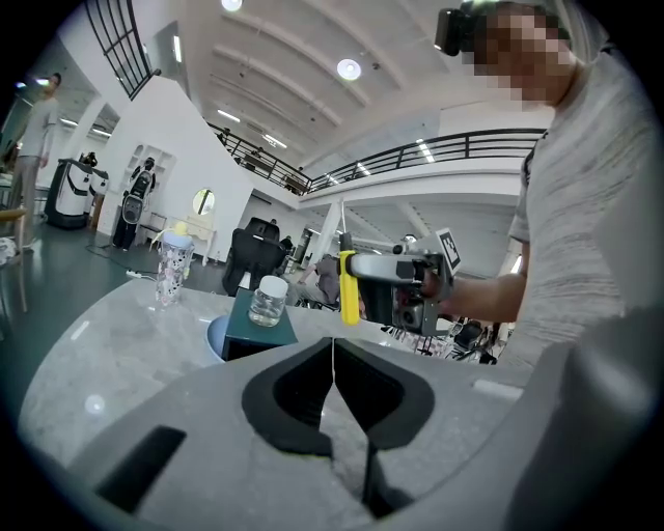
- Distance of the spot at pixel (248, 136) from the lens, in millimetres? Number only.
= 4270
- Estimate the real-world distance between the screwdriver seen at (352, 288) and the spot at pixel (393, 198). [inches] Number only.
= 109.3
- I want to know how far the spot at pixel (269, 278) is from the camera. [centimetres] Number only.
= 34.4
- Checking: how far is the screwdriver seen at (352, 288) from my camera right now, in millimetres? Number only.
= 165
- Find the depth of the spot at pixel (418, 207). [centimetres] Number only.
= 288.6
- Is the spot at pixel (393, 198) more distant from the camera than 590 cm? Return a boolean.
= False
